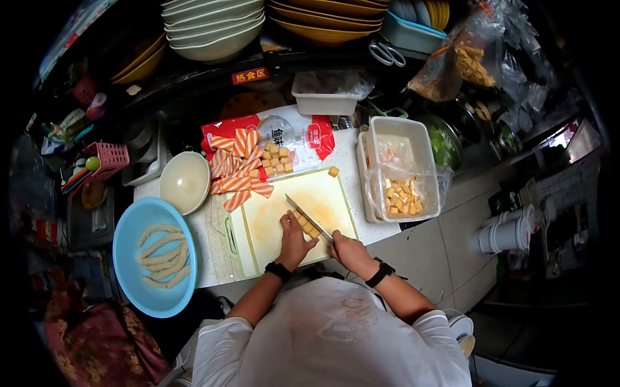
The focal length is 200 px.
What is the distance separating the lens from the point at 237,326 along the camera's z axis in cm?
30.8

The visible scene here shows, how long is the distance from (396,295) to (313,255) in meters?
0.259

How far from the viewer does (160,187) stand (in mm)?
495

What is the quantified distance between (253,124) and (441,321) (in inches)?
26.55

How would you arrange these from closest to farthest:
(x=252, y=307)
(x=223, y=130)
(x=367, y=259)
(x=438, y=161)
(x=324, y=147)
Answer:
(x=252, y=307), (x=367, y=259), (x=223, y=130), (x=324, y=147), (x=438, y=161)

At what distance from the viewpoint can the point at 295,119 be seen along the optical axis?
0.583 metres

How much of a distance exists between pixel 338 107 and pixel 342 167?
198 mm

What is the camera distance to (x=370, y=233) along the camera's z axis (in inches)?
23.63

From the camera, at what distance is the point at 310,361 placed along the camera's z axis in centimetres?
19.7

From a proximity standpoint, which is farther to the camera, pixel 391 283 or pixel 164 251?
pixel 164 251

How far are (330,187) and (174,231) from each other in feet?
1.677

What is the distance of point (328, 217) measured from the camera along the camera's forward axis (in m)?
0.582

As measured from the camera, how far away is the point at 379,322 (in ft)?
0.833

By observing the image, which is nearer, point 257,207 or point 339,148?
point 257,207

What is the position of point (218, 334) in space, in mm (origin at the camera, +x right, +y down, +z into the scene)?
(-169, 250, 283)

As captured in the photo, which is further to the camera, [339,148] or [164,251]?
[339,148]

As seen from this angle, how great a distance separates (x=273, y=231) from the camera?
0.558m

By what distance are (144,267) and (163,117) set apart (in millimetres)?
521

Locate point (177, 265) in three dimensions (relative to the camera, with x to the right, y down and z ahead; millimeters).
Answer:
(-396, 194, 480)

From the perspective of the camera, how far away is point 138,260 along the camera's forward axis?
464 mm

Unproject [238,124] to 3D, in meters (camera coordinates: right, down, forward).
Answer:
(-0.208, -0.228, 0.533)

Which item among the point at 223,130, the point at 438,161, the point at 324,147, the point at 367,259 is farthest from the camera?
the point at 438,161

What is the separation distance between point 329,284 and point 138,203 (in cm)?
66.2
